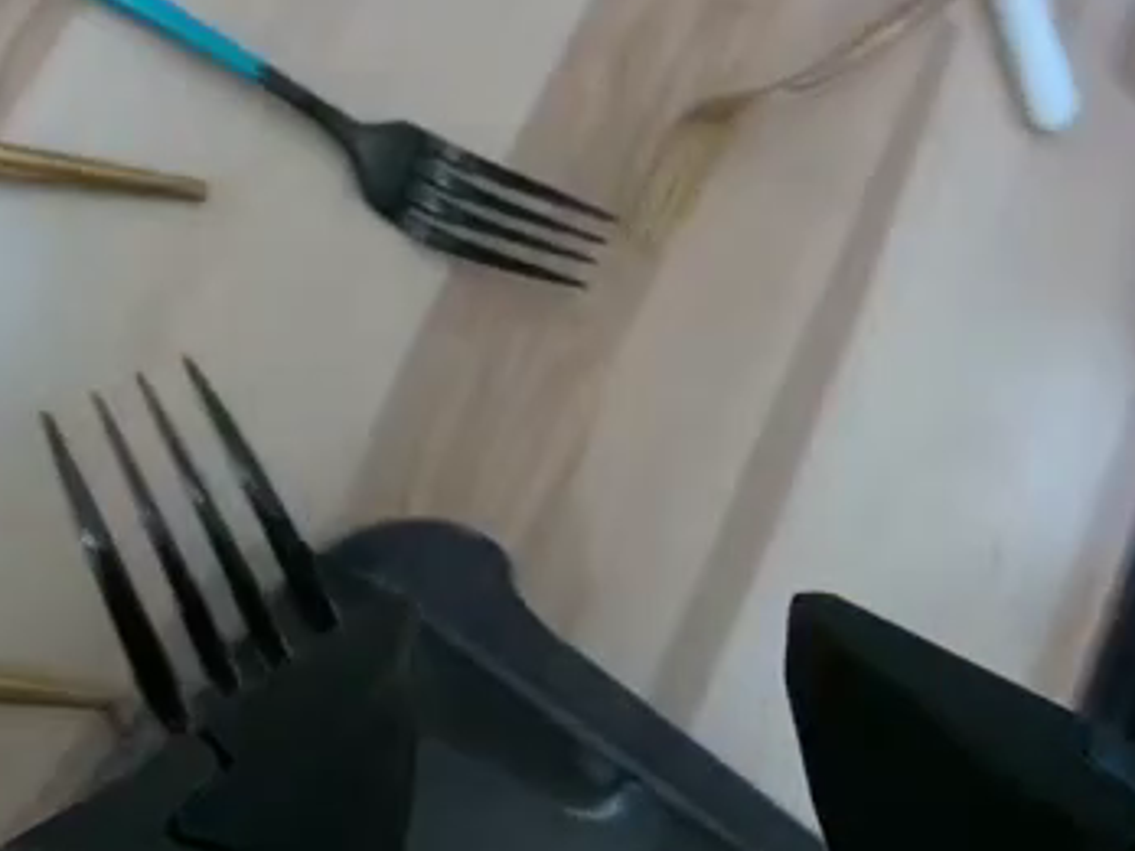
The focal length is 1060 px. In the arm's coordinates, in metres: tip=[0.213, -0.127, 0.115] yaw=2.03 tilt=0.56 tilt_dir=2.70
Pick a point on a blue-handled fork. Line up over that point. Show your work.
Blue-handled fork: at (229, 555)
Going straight down, the gripper lands at: (302, 548)
Gap right in the picture: about -0.015 m
Gap up in the picture: about -0.001 m
Picture right, in the arm's axes = (cos(yaw), sin(yaw)) = (cos(2.03), sin(2.03)) = (-0.443, 0.896)
Picture up, in the arm's axes = (-sin(yaw), cos(yaw)) = (-0.896, -0.443)
Move = gap right * picture right + gap up * picture up = -0.015 * (-0.443, 0.896) + (-0.001) * (-0.896, -0.443) = (0.008, -0.013) m
Target = tip + move = (0.213, -0.127) + (0.008, -0.013) = (0.221, -0.140) m
Length of the move = sqrt(0.008^2 + (-0.013)^2) = 0.015 m
Lined up to begin with (within 0.02 m)? 0.015 < 0.02, so yes
